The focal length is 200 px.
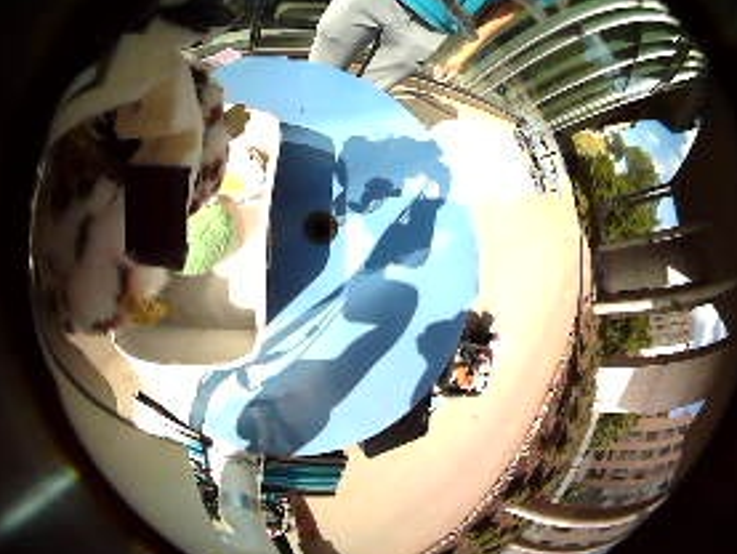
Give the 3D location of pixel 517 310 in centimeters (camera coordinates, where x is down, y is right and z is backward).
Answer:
(50.6, 191.6, -220.9)

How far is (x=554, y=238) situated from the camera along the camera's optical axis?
125.29 inches

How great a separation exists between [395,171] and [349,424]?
672 mm

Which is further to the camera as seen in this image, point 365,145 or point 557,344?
point 557,344

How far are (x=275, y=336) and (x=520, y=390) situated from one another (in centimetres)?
344.0

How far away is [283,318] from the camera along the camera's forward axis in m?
0.391

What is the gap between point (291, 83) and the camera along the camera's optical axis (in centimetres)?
36.9

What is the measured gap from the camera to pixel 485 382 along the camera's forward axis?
1.325m

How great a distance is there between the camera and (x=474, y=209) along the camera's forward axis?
6.198 feet

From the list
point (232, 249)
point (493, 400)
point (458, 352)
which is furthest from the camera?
point (493, 400)

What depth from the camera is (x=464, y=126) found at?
195.0cm

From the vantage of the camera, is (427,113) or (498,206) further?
(498,206)

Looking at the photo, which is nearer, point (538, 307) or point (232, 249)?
point (232, 249)

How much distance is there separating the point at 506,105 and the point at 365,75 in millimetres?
3974

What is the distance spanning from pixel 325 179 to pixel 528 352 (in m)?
3.418

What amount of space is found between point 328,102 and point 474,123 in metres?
2.902

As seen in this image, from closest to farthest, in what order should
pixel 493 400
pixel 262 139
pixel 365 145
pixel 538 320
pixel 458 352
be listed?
pixel 262 139
pixel 365 145
pixel 458 352
pixel 493 400
pixel 538 320

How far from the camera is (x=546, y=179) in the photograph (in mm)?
3119

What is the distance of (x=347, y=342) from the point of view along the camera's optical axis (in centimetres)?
44.8

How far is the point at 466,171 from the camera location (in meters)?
1.879

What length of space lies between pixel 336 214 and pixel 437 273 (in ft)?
1.097

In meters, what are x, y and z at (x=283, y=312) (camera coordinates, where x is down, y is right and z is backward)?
(0.074, -0.169, -0.391)

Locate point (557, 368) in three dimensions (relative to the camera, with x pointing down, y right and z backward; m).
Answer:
(2.279, 4.056, -3.095)
